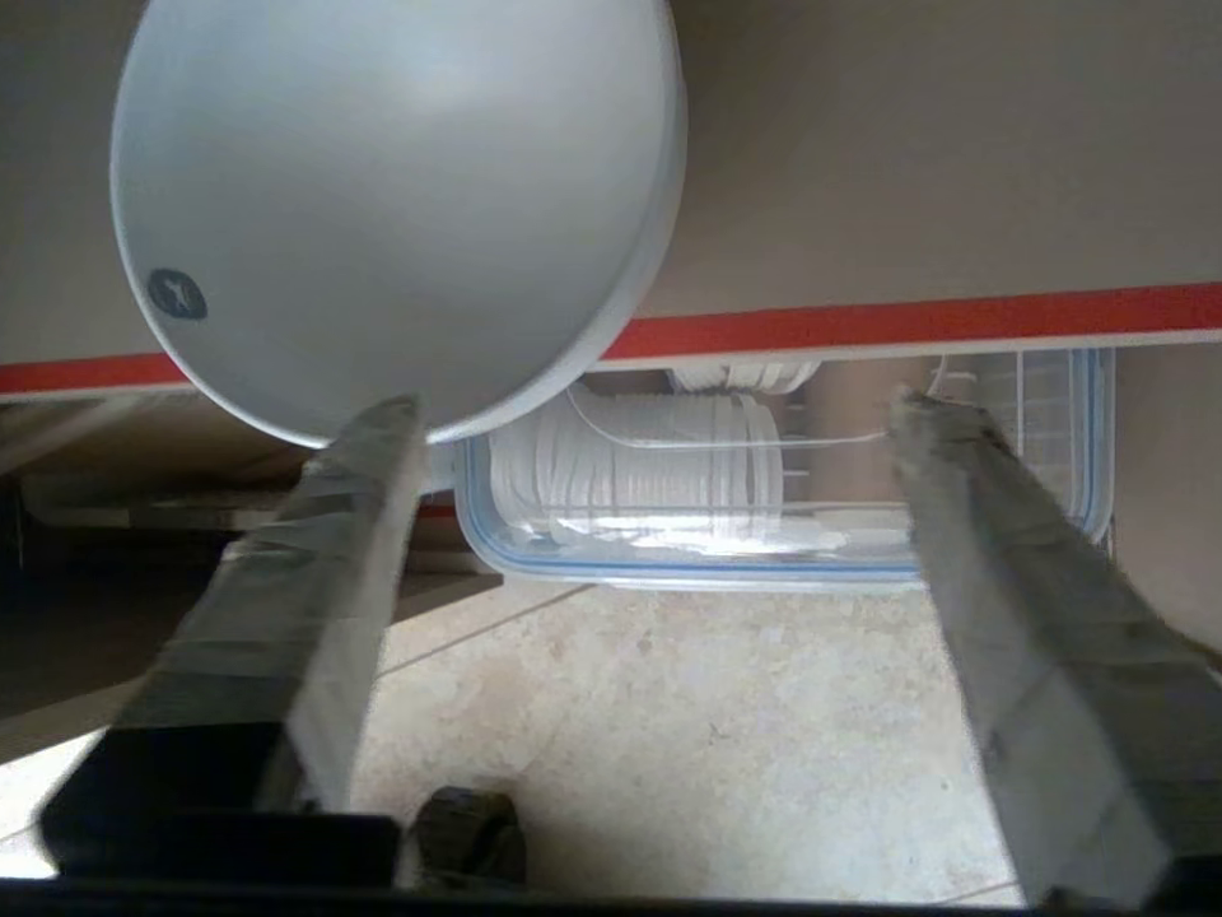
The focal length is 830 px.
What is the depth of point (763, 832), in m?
0.667
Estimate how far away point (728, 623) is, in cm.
68.3
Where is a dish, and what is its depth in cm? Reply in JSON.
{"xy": [391, 217], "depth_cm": 19.9}
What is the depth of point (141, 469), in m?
0.508
